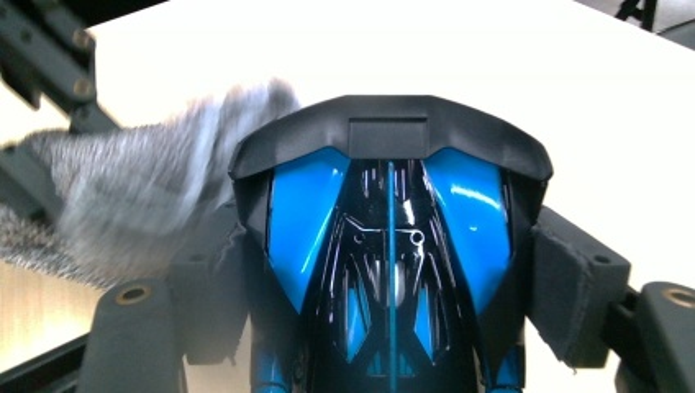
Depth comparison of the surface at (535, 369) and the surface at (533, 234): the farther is the surface at (535, 369).
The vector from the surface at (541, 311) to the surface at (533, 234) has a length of 1.6cm.
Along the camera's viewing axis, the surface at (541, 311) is 7.4cm out.
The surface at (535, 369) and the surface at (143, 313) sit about 17.2cm from each other.
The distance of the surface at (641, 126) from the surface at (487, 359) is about 25.4cm.
